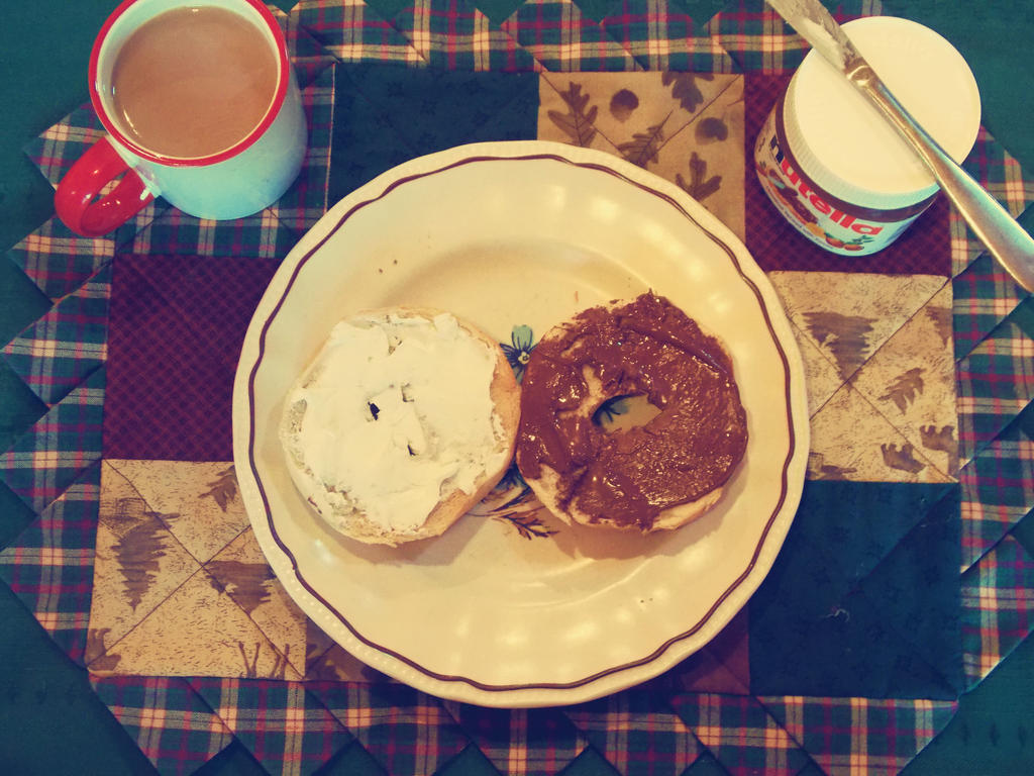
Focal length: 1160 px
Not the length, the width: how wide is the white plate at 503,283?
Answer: 25.4 cm
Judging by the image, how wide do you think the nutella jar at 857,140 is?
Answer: I'd put it at 7.7 cm.
